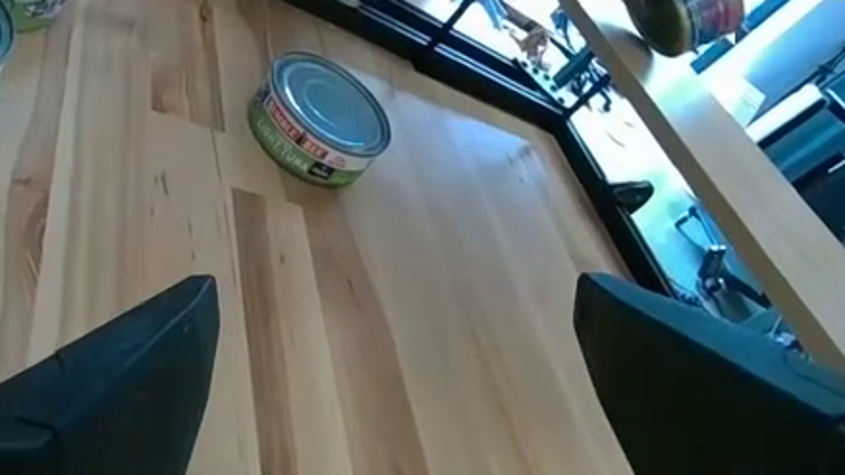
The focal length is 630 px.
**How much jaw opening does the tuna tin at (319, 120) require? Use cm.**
8.0cm

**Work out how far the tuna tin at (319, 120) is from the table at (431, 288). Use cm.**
12.1cm

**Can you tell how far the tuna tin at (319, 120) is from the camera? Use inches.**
14.3in

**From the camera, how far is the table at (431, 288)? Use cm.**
37.8cm

